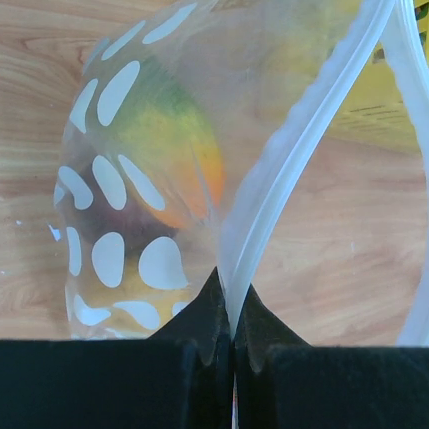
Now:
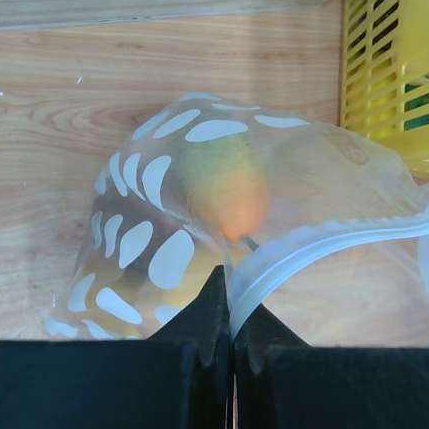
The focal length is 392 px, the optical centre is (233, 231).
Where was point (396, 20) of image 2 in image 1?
out of view
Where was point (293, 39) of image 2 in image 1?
out of view
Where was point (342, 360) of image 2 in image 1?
on the gripper
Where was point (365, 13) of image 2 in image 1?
out of view
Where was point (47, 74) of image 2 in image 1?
out of view
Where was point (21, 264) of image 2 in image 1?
out of view
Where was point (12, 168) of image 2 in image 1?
out of view
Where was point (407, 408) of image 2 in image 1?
on the gripper
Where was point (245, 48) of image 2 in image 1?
out of view
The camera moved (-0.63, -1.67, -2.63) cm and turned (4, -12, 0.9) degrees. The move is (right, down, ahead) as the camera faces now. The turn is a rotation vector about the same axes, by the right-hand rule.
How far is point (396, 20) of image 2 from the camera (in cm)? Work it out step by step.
In image 1: out of view, so can't triangulate
Depth: about 31.2 cm
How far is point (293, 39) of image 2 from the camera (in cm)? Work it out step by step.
In image 1: out of view, so can't triangulate
Depth: about 40.7 cm
